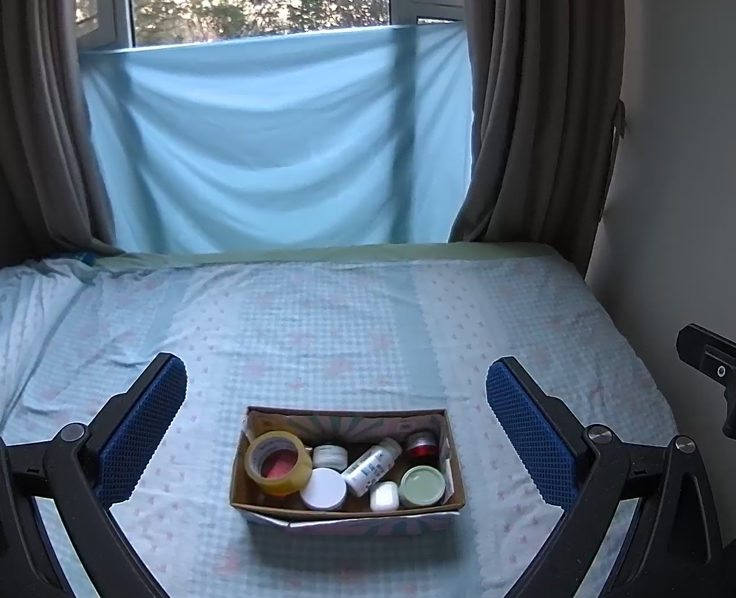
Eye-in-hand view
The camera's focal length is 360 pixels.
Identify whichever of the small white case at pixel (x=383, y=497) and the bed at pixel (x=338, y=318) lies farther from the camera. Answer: the bed
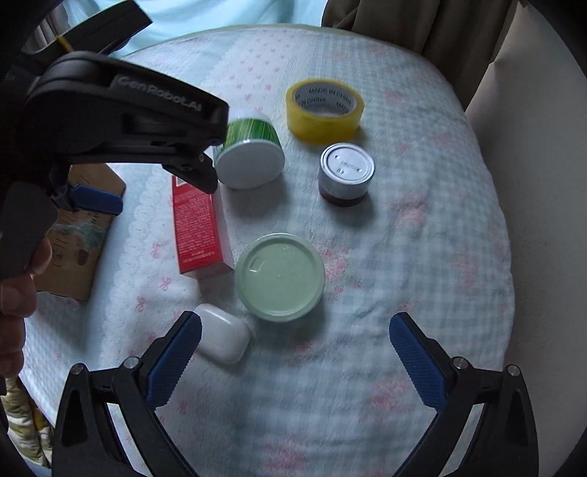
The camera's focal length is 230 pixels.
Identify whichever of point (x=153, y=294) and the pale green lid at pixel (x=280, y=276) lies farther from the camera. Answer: point (x=153, y=294)
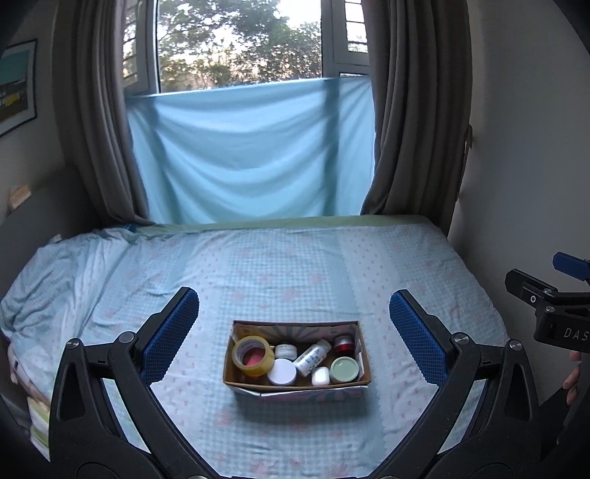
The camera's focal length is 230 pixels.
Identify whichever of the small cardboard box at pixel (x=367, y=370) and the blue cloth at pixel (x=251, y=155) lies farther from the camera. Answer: the blue cloth
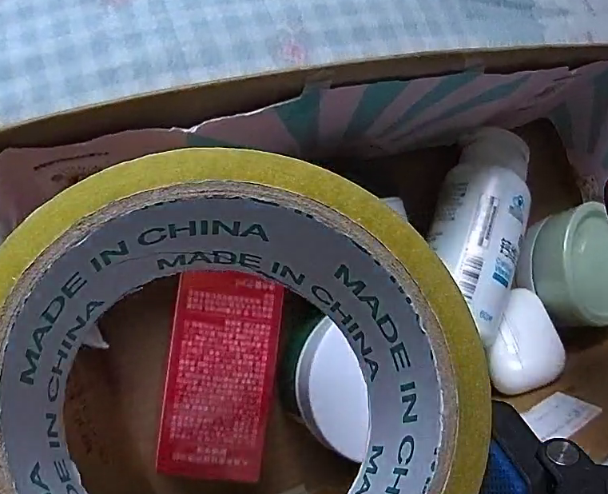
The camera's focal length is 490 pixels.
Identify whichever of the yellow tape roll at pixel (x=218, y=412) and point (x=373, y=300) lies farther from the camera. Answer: the yellow tape roll at pixel (x=218, y=412)
